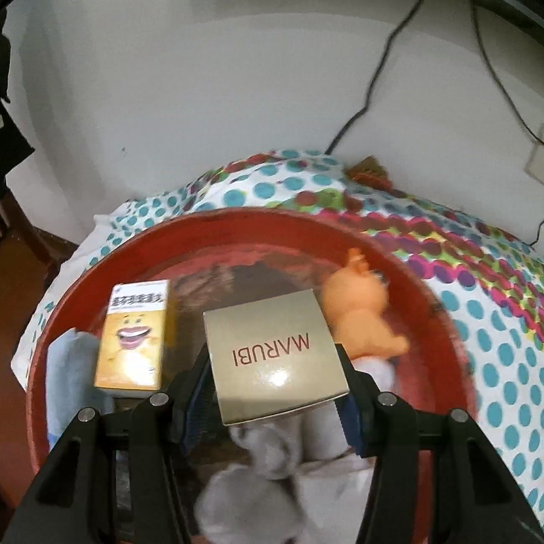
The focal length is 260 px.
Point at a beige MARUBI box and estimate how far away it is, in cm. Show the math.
Pixel: (273, 356)
Edge pixels: (212, 370), (334, 343)
Size in pixels = √((334 − 212)² + (370 − 343)²) = 125 px
True size ≈ 4.3 cm
Distance from the camera = focal length × true size / size in pixels = 260 × 4.3 / 125 = 8.9 cm
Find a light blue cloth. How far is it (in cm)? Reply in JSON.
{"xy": [65, 377], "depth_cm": 12.1}
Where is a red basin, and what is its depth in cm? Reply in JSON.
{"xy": [421, 321], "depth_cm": 17.6}
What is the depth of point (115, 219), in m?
0.48
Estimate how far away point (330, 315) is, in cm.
17.2
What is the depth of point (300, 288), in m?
0.22
